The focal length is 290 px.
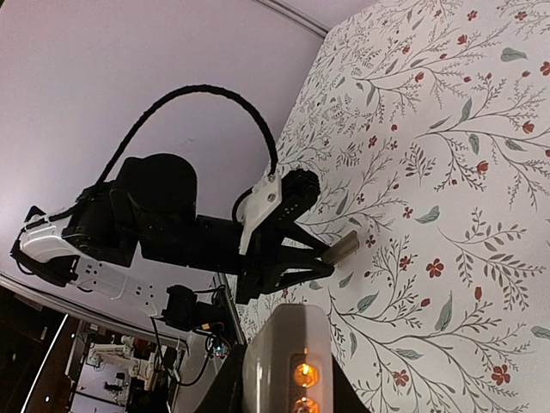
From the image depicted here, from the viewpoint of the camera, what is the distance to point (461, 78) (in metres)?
0.243

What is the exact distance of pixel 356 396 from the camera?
0.206 feet

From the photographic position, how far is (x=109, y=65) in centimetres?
60.6

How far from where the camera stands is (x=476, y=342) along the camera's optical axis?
15.7 centimetres

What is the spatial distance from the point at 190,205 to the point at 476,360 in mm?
240

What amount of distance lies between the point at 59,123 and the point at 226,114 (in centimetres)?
45.3

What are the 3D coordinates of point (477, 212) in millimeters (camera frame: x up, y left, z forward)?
(-6, -158, 195)

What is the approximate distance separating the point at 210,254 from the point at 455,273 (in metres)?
0.219

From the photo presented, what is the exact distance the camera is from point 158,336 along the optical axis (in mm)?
784

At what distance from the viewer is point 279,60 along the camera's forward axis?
733 mm

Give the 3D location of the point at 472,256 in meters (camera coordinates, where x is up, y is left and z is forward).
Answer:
(-0.039, -0.149, 0.187)

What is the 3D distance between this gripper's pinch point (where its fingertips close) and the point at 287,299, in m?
0.332

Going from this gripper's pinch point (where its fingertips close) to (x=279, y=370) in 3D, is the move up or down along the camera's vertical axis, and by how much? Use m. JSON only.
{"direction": "up", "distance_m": 0.017}

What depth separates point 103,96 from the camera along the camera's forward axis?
622mm

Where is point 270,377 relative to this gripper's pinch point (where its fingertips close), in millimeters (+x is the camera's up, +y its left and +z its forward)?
(16, 3, -37)

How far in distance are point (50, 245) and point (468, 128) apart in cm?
49.5

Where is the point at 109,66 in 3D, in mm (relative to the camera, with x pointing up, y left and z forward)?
(352, 424, 607)

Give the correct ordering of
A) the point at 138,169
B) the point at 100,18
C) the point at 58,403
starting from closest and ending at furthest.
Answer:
the point at 138,169
the point at 100,18
the point at 58,403

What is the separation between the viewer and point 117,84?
626mm

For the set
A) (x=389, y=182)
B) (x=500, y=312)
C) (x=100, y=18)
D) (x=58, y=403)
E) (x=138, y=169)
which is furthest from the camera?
(x=58, y=403)

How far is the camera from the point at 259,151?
0.773 meters

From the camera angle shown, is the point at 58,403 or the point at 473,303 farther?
the point at 58,403

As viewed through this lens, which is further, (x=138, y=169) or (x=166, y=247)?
(x=166, y=247)

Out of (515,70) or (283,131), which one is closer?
(515,70)

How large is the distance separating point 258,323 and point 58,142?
663 millimetres

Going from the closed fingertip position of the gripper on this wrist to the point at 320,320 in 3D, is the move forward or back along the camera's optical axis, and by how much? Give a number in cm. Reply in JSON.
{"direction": "back", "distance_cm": 2.6}

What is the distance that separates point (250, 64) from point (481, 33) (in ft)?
1.966
